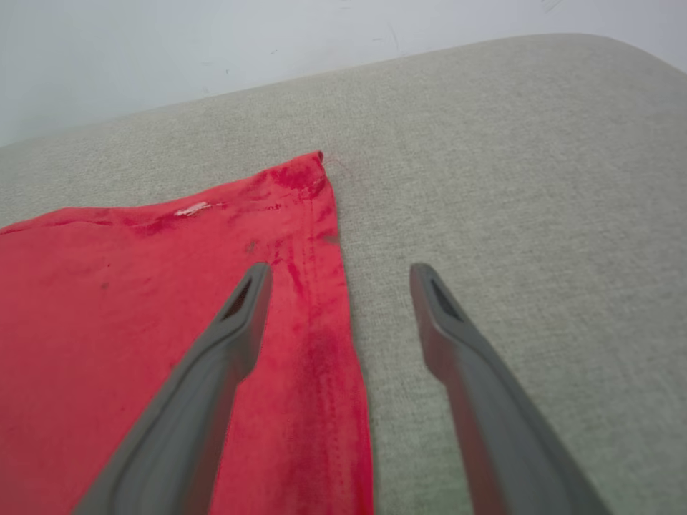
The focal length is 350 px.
**Question:** What's the length of the vector from the stitched hem near (324, 300) to the surface at (619, 128)?
**Answer:** approximately 20.5cm

**Question:** From the camera, how far is the stitched hem near (324, 300)?
**Answer:** approximately 14.7cm

**Question:** Report the depth value at the surface at (35, 115).
**Answer:** approximately 47.7cm

**Question:** How far does the surface at (603, 94) lie from the point of view of this shot?
**Answer:** approximately 23.2cm

**Question:** Which is nearer to us in this shot, the surface at (165, 314) or the surface at (157, 212)?
**Answer:** the surface at (165, 314)

**Question:** I want to know how far the surface at (220, 202) is from the camera.
**Answer:** approximately 19.1cm

**Question:** I'd like the distance from the camera to the surface at (619, 128).
**Answer:** approximately 20.5cm

